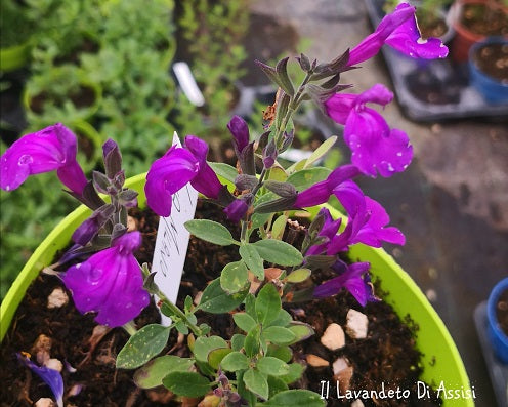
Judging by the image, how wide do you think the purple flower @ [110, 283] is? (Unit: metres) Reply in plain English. Maybe 0.027 m.
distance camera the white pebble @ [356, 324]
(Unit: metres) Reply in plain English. It's roughly 0.403 m from the lens.
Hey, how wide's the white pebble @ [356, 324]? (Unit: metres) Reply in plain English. Close to 0.010 m.
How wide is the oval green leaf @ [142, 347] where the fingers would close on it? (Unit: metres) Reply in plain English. I'd estimate 0.010 m.
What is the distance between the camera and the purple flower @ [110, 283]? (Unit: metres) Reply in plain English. 0.288 m.
